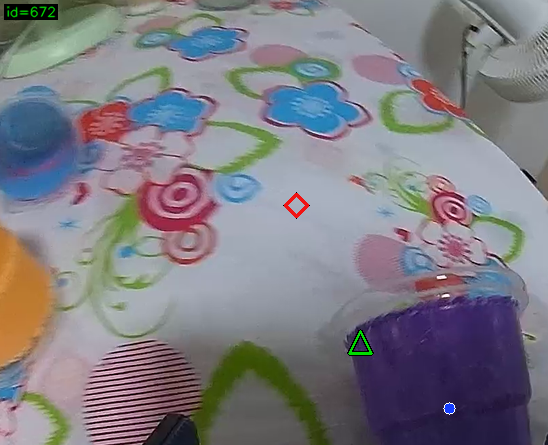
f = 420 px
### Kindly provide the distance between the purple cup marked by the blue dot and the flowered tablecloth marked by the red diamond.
0.156 m

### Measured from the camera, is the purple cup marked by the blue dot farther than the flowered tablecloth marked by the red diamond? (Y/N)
N

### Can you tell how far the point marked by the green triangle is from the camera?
0.136 m

